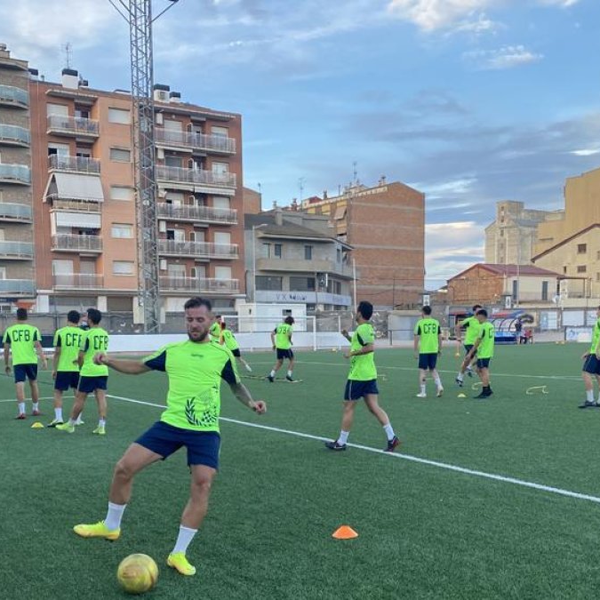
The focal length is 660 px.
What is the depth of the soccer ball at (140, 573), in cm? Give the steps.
Endpoints: (116, 573), (158, 573)
Physical span ≈ 28.3 cm
Span in the image = 158 - 116 = 42 px
Distance = focal length × physical span / span in the image = 660 × 28.3 / 42 = 444.7 cm
